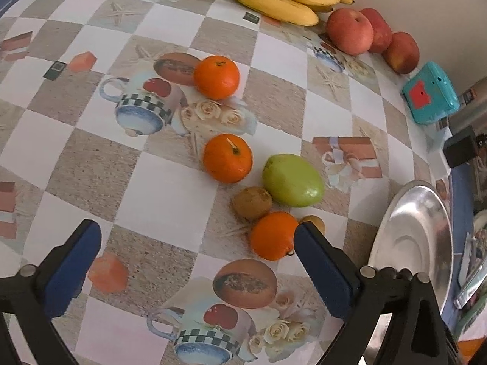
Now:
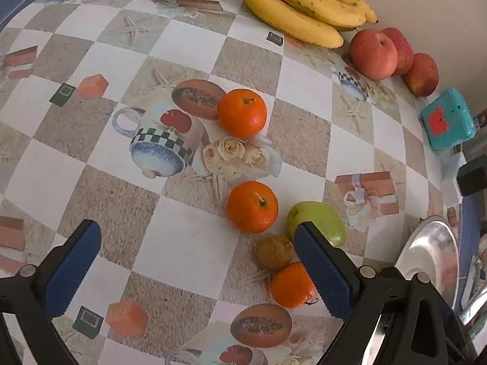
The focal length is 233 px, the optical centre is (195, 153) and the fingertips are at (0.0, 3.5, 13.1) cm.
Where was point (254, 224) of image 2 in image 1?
[229, 172]
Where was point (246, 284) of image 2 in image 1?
[226, 238]
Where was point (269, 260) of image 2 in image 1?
[246, 209]
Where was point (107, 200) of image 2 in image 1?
[93, 158]
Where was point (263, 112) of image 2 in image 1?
[236, 74]
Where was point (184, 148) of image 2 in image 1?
[164, 110]
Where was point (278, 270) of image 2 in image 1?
[256, 220]
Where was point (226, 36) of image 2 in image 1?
[205, 16]
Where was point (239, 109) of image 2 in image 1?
[212, 72]
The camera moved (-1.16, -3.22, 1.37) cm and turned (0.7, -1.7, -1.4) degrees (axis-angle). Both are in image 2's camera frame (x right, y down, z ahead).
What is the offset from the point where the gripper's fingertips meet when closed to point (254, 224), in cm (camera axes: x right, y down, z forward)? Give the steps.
Same point in image 1: (229, 172)
Lens distortion: too large to triangulate
Depth ≈ 14.9 cm
Right of the camera ≈ 4.0 cm
Down from the camera ≈ 4.8 cm
Offset = (right, down, depth) - fingertips = (4.0, 4.8, 14.9) - (0.0, 3.5, 13.1) = (4.0, 1.3, 1.8) cm
Between the fingers? maybe
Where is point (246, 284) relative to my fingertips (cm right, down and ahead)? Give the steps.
Same point in image 1: (226, 238)
Lens distortion: too large to triangulate
Depth ≈ 15.4 cm
Right of the camera ≈ 3.9 cm
Down from the camera ≈ 10.0 cm
Offset = (right, down, depth) - fingertips = (3.9, 10.0, 15.4) - (0.0, 3.5, 13.1) = (3.9, 6.5, 2.3) cm
Between the fingers? no
